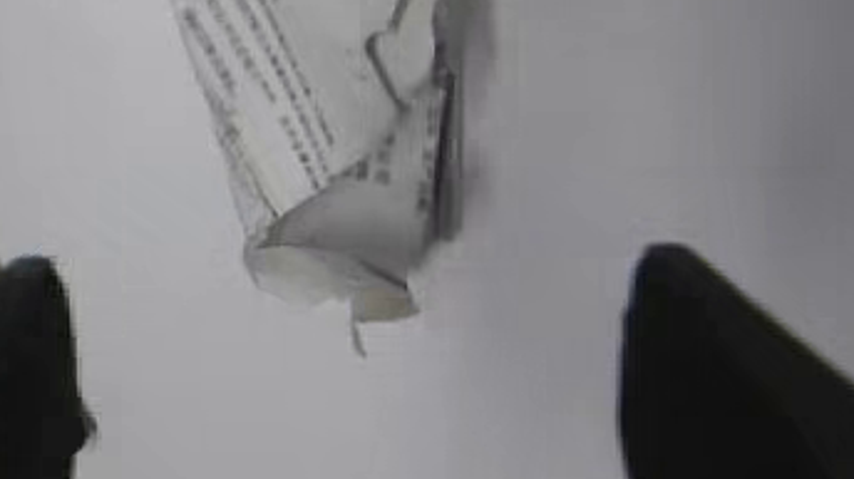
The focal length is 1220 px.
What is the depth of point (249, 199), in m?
0.227
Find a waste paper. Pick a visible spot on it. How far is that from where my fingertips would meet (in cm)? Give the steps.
Where the fingertips would meet: at (353, 349), depth ≈ 12.1 cm
Waste paper: at (326, 93), depth ≈ 22.1 cm
Ahead = object depth − fingertip depth = 22.1 − 12.1 = 10.0 cm
Right of the fingertips ≈ -0.6 cm
Down from the fingertips ≈ -2.6 cm
Distance = √(ahead² + right² + down²) = √(10.0² + (-0.6)² + (-2.6)²) = 10.3 cm
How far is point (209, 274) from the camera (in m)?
0.234
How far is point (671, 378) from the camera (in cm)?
10.6
